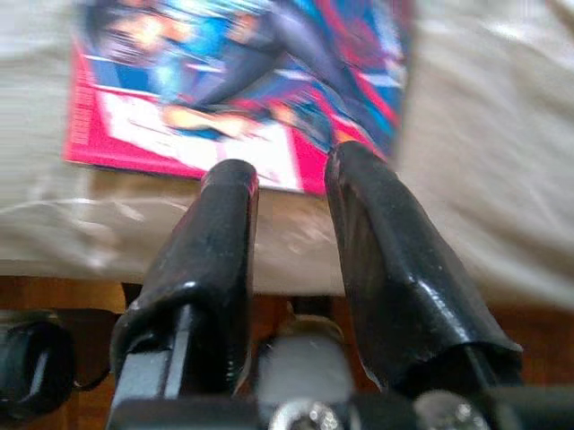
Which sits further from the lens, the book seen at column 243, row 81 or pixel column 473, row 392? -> The book seen at column 243, row 81 is further away.
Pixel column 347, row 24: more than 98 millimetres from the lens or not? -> yes
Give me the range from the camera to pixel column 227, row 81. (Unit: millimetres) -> Looks like 225 millimetres.
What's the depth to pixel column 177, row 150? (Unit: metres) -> Close to 0.231 metres.
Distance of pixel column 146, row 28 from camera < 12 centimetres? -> no
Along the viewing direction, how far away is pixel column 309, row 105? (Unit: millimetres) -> Close to 219 millimetres.
